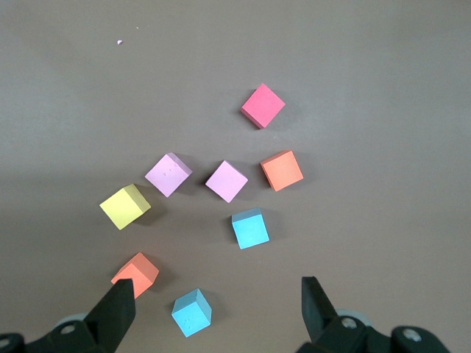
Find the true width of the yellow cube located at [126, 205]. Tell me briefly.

Looks like 76 mm.

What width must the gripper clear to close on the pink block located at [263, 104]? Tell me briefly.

58 mm or so.

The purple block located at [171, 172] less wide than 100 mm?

Yes

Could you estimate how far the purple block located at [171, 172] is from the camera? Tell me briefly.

Somewhere near 546 mm.

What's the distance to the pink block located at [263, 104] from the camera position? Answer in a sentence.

The depth is 537 mm.

